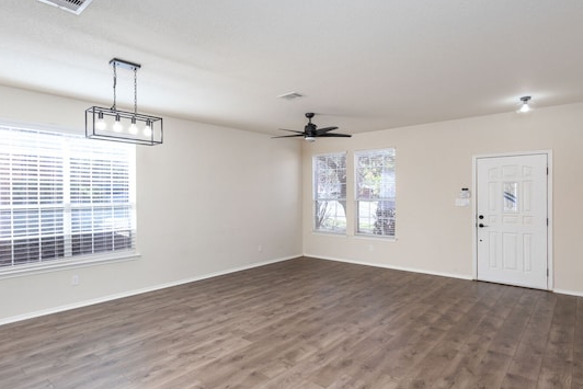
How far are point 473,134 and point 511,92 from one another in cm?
149

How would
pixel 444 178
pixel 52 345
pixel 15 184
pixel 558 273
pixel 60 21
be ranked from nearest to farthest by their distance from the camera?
pixel 60 21 < pixel 52 345 < pixel 15 184 < pixel 558 273 < pixel 444 178

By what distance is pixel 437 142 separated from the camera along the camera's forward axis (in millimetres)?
6191

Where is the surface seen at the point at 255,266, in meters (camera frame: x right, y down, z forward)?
(-0.71, 1.44, 6.89)

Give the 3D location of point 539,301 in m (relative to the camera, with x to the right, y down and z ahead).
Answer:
(3.29, 1.43, 4.67)

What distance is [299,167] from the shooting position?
811 centimetres

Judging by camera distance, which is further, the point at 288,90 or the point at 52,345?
the point at 288,90

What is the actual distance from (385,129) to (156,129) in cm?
413

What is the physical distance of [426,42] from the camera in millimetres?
2927

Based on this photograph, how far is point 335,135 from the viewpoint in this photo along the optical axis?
4.91 m

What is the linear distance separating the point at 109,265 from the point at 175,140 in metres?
2.14

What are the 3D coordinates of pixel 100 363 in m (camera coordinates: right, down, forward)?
(-1.66, 1.46, 2.95)

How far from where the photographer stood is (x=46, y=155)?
4.31 metres

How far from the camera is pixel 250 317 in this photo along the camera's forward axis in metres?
4.09

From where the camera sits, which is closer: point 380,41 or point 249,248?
point 380,41

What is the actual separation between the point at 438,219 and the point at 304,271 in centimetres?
257

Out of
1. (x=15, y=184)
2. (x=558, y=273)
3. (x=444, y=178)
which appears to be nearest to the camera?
(x=15, y=184)

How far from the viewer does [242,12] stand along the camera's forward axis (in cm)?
245

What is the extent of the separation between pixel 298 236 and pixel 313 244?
41 cm

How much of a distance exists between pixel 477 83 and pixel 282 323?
3482 millimetres

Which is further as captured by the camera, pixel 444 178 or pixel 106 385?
pixel 444 178

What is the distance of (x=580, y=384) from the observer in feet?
8.61

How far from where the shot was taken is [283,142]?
762cm
